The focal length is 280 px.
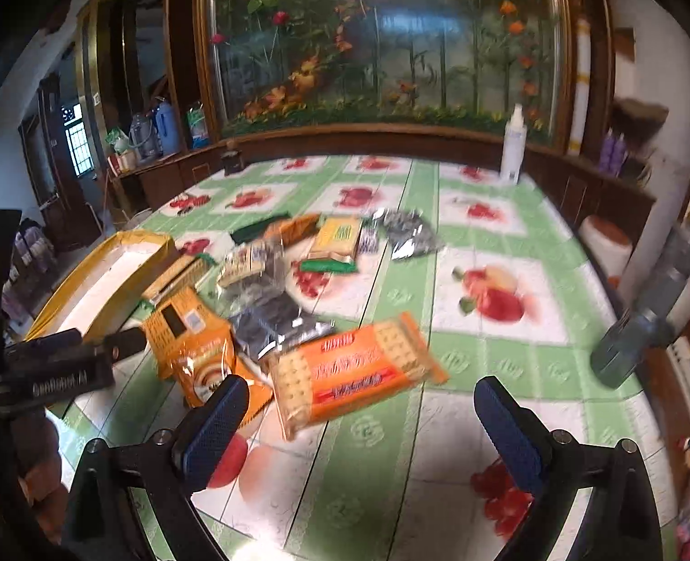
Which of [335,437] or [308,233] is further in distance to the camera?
[308,233]

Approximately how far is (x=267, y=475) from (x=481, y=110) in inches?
56.69

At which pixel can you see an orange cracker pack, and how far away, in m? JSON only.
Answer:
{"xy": [352, 371], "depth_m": 0.183}

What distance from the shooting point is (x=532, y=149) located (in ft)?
3.146

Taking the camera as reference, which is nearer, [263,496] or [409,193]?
[263,496]

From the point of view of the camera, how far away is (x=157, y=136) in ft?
4.327

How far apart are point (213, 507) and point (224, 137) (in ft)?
5.461

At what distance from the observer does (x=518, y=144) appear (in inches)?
16.94

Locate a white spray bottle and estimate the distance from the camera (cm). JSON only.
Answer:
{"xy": [512, 143], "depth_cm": 43.6}

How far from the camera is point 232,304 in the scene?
0.271 meters

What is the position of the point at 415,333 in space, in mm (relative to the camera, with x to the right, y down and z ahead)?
(54, 41, 211)

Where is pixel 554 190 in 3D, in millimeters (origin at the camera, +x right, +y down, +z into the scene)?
(1003, -459, 1031)

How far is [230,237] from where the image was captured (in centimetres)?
38.6

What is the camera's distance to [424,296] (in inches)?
10.29

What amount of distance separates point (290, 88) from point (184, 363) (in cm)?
137.7

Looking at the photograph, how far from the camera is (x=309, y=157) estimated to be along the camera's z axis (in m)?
0.674

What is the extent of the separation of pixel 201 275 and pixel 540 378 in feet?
1.232

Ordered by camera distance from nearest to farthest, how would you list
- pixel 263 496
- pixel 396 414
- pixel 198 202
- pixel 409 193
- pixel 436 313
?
pixel 263 496
pixel 396 414
pixel 436 313
pixel 409 193
pixel 198 202

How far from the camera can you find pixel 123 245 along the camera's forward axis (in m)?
0.390
